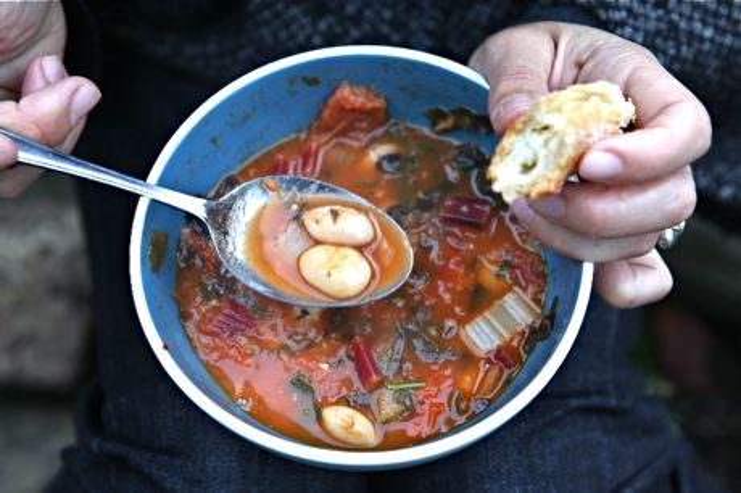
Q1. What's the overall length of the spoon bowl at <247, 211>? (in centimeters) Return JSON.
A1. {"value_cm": 7.2}

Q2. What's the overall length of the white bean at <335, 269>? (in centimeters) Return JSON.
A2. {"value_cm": 2.4}

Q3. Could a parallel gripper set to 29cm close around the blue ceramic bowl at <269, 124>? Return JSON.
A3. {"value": true}

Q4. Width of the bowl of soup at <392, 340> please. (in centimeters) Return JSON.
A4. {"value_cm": 14.9}

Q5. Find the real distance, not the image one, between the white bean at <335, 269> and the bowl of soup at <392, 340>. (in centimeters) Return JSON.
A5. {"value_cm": 3.1}

